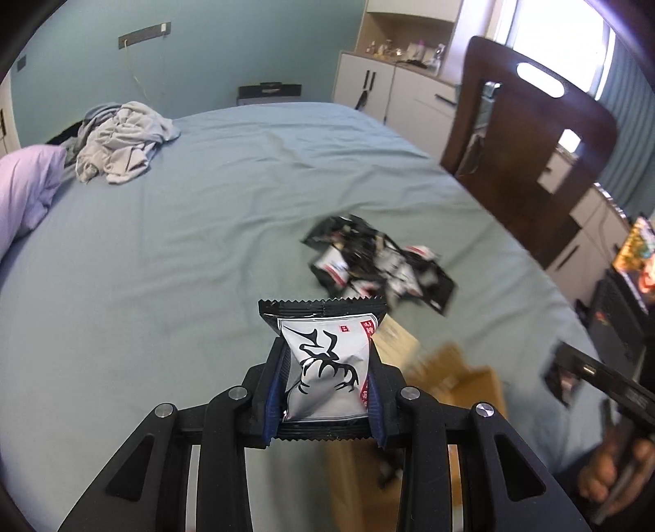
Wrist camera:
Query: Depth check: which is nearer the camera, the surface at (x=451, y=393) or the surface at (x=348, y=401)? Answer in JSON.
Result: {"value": "surface at (x=348, y=401)"}
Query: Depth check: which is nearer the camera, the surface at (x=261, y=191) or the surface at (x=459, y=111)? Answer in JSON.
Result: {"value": "surface at (x=261, y=191)"}
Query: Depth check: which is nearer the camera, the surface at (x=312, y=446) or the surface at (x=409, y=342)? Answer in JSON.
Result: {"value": "surface at (x=312, y=446)"}
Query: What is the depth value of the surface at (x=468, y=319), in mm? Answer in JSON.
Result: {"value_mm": 328}
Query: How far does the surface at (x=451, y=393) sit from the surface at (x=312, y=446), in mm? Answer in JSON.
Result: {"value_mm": 179}
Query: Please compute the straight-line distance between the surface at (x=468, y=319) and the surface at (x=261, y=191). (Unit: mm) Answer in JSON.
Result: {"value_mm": 398}
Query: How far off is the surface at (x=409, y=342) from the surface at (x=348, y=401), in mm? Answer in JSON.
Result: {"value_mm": 230}
